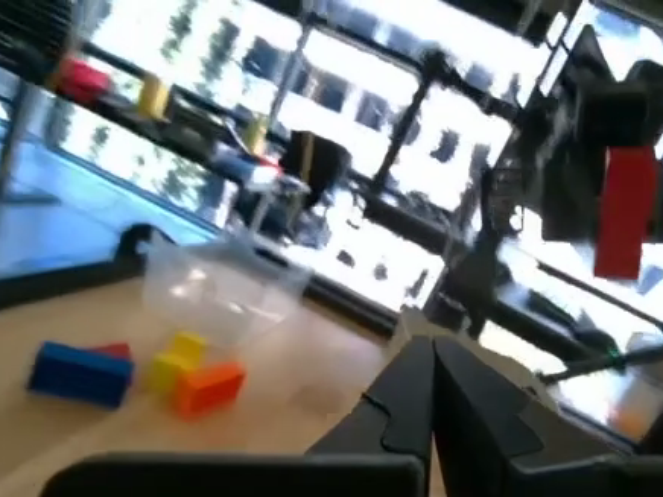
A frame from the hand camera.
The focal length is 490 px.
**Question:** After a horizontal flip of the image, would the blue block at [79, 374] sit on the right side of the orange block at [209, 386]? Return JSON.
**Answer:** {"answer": "yes"}

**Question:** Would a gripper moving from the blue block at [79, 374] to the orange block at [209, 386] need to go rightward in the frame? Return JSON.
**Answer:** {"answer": "yes"}

